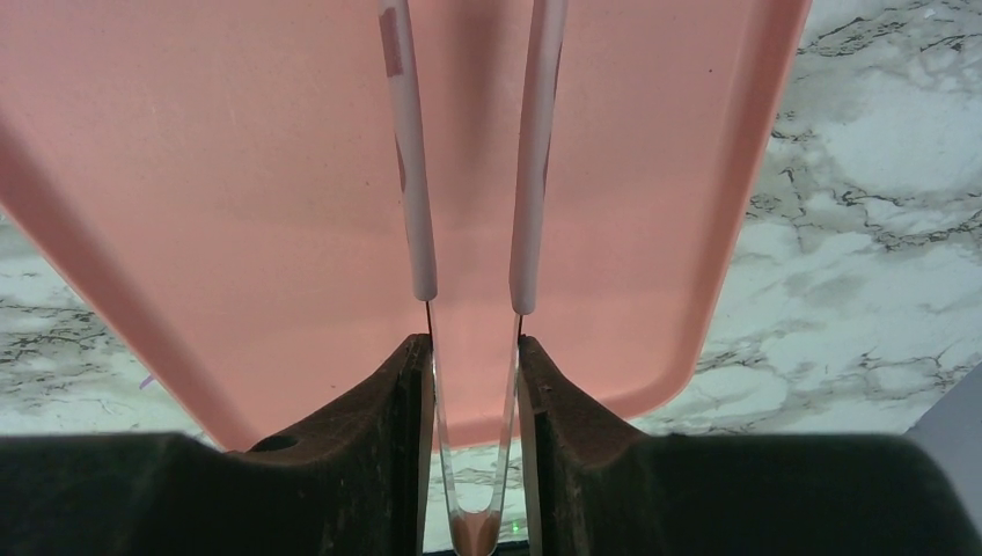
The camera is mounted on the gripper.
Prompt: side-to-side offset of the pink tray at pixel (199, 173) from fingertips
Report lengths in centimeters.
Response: 8.2 centimetres to the left

